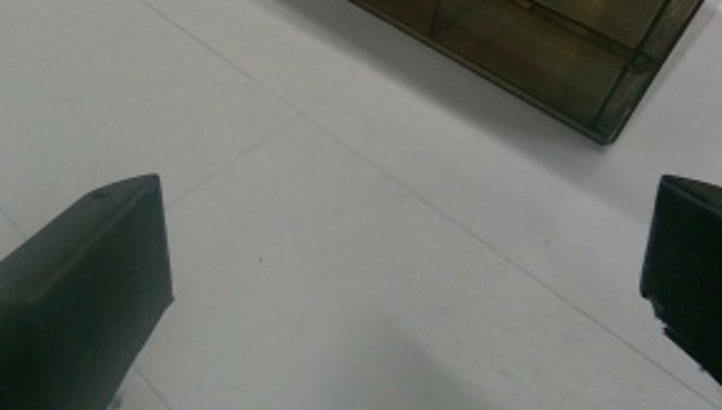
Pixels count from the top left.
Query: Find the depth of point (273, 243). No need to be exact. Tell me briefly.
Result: Roughly 6 inches.
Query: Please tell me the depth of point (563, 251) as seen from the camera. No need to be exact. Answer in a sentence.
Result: Its depth is about 7 inches.
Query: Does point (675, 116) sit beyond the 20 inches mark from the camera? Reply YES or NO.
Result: NO
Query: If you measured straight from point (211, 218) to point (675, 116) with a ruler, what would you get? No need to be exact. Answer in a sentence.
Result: My estimate is 7 inches.
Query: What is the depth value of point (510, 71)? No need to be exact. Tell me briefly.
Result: Around 8 inches.
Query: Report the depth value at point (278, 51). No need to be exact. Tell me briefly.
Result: Close to 8 inches.
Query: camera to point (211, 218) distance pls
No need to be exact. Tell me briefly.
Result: Depth: 6 inches.
